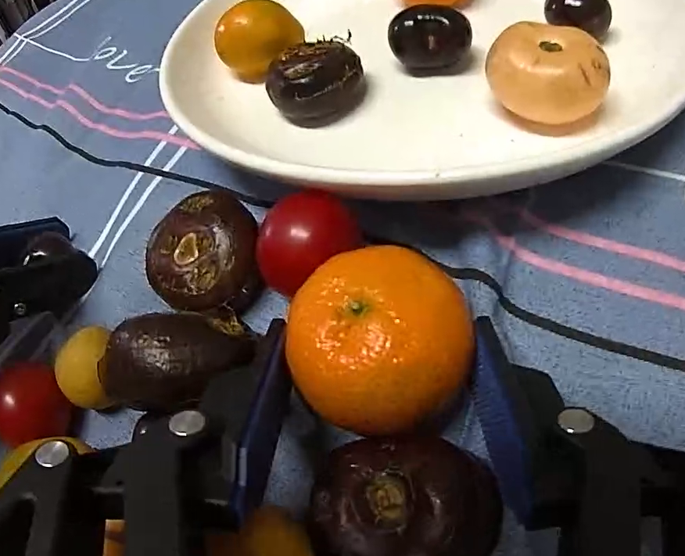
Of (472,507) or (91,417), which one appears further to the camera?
(91,417)

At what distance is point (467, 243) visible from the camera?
145 millimetres

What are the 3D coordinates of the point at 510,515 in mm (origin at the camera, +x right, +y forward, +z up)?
(37, 97, -57)

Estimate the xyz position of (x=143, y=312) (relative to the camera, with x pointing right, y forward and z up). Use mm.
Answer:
(-71, 162, -14)

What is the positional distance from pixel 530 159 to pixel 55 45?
40.9cm

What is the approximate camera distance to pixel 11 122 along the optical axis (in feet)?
0.887

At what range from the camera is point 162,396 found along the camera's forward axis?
0.112 meters

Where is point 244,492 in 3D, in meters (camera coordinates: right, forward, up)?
(-0.017, 0.073, -0.036)

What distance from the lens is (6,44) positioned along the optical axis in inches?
14.06

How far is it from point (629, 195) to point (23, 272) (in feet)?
0.708

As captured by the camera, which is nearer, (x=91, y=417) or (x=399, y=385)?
(x=399, y=385)

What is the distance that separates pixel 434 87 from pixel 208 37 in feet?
0.412

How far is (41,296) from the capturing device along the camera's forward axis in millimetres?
156

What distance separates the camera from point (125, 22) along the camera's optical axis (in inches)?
12.71

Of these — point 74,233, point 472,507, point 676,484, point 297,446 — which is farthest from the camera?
point 74,233

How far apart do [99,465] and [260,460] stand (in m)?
0.031

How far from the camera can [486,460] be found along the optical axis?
10.8 cm

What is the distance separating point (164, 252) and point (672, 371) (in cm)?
15.6

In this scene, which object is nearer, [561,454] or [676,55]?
[561,454]

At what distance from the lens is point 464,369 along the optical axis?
0.345 ft

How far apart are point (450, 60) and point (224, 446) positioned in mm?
169

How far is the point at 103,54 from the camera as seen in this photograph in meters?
0.286

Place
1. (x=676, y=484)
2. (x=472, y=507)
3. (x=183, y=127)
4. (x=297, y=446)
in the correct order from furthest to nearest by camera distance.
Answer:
(x=183, y=127) > (x=297, y=446) > (x=472, y=507) > (x=676, y=484)
